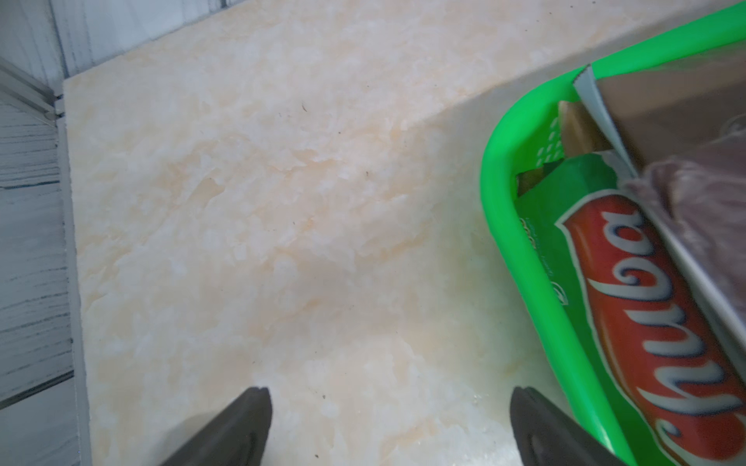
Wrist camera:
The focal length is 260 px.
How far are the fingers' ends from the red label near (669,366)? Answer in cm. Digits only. 13.1
